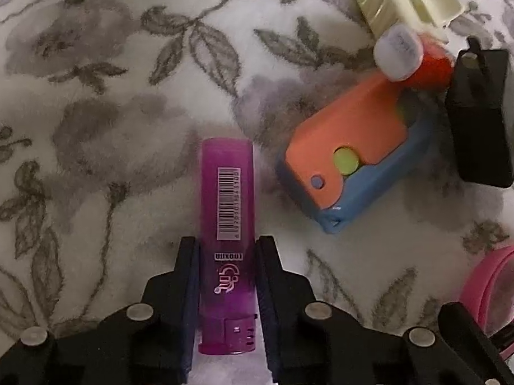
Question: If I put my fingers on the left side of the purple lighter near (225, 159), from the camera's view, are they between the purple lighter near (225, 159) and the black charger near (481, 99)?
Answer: No

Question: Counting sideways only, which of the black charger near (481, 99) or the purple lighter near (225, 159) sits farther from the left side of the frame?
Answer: The black charger

